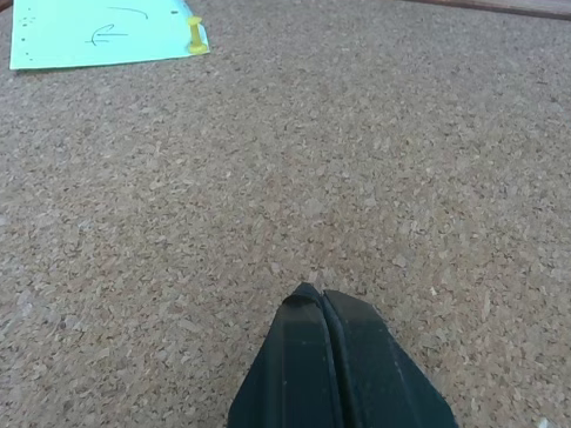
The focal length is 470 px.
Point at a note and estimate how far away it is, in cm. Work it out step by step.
Position in the image: (68, 21)
Edge pixels: (13, 24), (187, 24)
Apparent size = 187 - 13 = 174 px
True size ≈ 7.7 cm
Depth = focal length * true size / apparent size = 470 * 7.7 / 174 = 20.8 cm
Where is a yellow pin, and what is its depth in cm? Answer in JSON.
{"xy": [196, 47], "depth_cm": 18.8}
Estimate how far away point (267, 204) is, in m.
0.13
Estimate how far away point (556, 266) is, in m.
0.11
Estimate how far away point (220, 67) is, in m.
0.18
